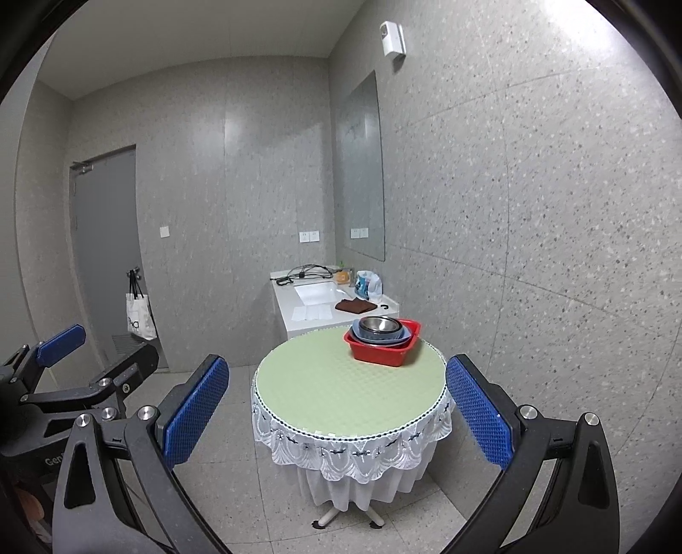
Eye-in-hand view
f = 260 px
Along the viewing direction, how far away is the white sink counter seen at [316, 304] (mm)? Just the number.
1536

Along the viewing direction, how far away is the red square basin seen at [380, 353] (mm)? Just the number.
749

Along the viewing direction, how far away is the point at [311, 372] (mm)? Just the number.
747

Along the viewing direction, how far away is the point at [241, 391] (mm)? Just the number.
1834

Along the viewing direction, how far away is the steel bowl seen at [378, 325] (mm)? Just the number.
831

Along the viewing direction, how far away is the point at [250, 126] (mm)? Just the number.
1867

